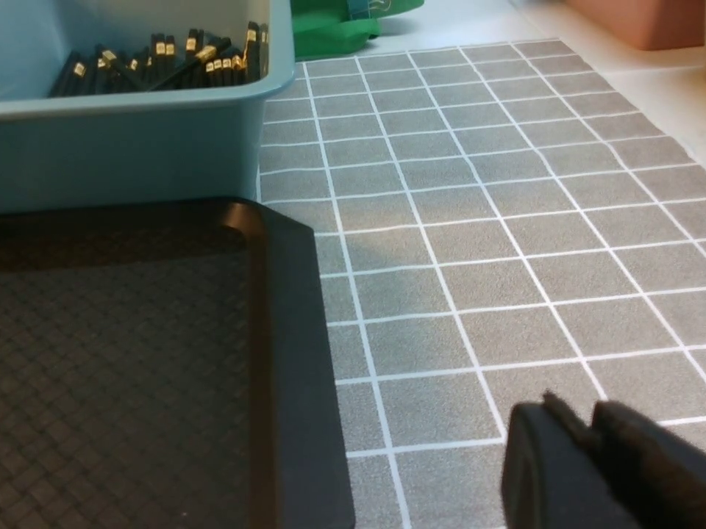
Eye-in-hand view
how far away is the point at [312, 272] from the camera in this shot ~0.312 metres
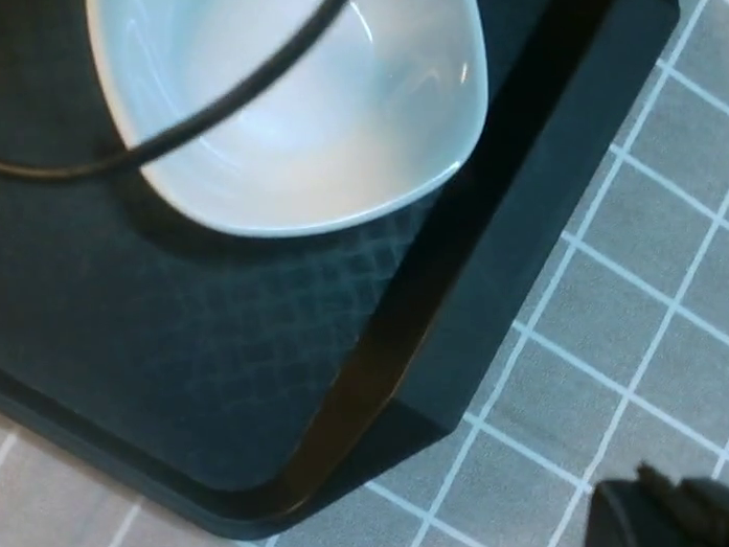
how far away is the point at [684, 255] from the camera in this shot ~0.374 metres
